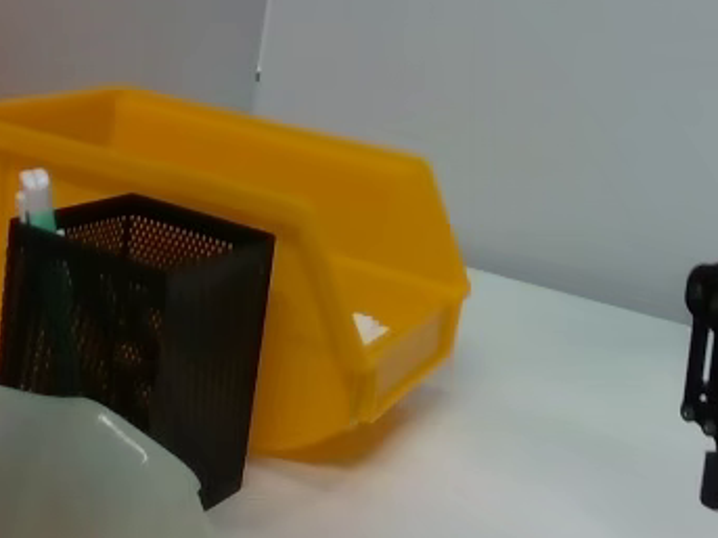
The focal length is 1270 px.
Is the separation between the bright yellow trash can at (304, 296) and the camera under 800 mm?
Yes
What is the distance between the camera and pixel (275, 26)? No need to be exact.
Approximately 36 in
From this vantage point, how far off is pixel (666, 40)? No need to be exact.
Approximately 33 in
